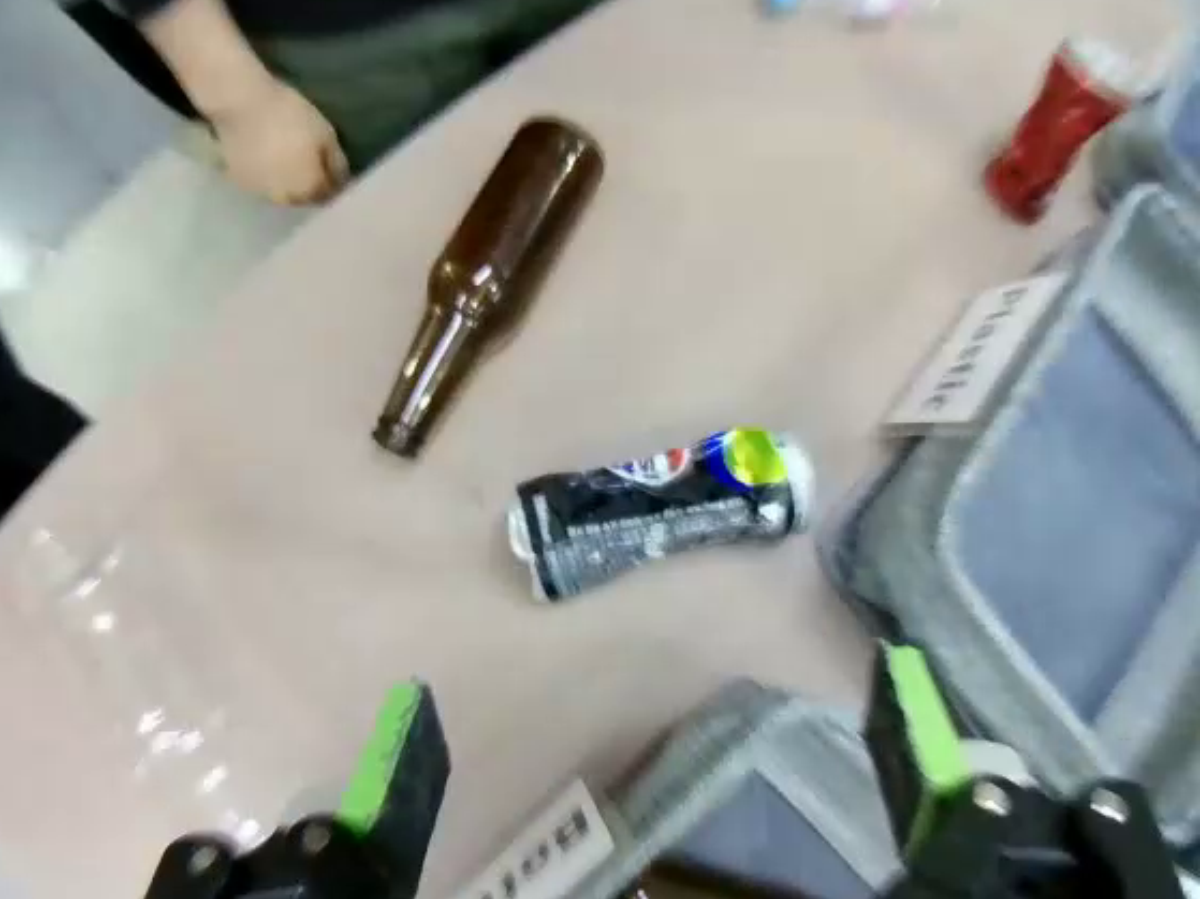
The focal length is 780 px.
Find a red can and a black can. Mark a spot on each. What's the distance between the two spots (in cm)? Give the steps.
Red can: pixel (1055, 127), depth ~ 33.9 cm
Black can: pixel (662, 513), depth ~ 33.2 cm
Gap in the image plane ~ 32.9 cm
Depth gap = 33.9 - 33.2 = 0.7 cm
Distance = sqrt(gap in the image plane**2 + depth gap**2) = sqrt(32.9**2 + 0.7**2) = 32.9 cm
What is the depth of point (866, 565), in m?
0.334
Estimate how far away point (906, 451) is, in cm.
36.5
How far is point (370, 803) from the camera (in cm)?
11.2
